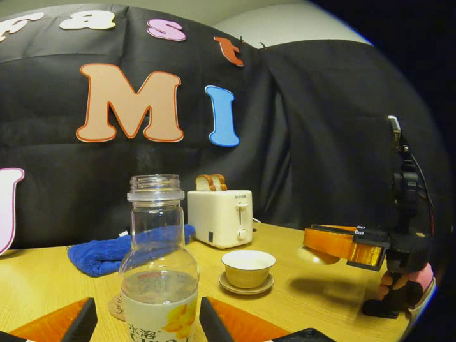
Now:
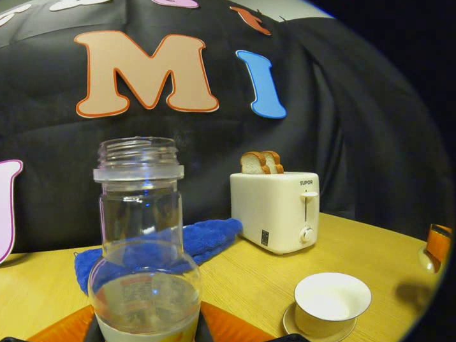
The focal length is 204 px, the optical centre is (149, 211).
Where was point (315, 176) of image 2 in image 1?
[248, 192]
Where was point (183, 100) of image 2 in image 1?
[156, 132]
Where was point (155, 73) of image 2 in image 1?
[138, 108]
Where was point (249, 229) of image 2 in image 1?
[199, 231]
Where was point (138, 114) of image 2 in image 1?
[121, 141]
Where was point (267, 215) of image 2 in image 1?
[212, 220]
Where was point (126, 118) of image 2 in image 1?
[112, 144]
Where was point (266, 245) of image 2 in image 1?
[212, 242]
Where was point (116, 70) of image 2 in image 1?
[109, 103]
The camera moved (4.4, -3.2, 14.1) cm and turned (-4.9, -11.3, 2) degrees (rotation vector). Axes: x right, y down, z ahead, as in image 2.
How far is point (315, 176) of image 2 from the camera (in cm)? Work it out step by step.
Match in image 1: (248, 192)
Lens distortion: too large to triangulate
Estimated depth ≈ 28.3 cm
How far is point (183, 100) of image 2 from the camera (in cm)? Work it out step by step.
Match in image 1: (156, 132)
Lens distortion: too large to triangulate
Estimated depth ≈ 43.9 cm
